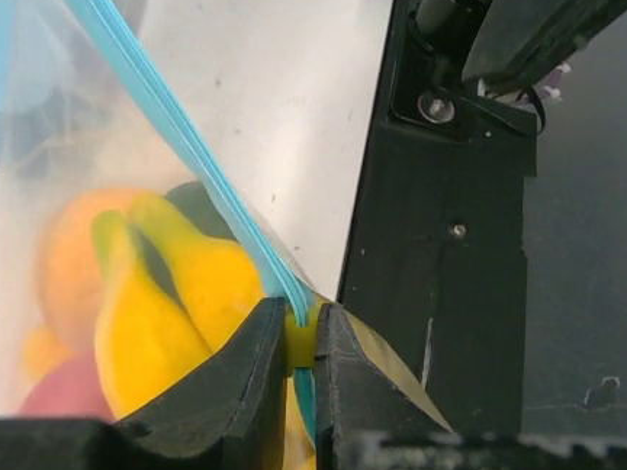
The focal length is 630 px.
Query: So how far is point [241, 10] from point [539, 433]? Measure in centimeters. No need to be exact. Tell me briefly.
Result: Around 38 cm, point to point.
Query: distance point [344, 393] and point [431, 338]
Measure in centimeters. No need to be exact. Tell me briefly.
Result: Looks like 34 cm.
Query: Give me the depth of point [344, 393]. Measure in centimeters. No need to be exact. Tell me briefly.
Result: About 9 cm from the camera.
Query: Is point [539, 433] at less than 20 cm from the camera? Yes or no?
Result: No.
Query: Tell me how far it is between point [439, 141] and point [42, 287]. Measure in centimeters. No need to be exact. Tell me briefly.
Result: About 30 cm.
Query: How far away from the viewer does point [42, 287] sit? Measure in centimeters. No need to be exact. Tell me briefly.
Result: 37 cm.
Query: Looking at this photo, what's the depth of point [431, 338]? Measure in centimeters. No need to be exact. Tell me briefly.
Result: Maybe 42 cm.
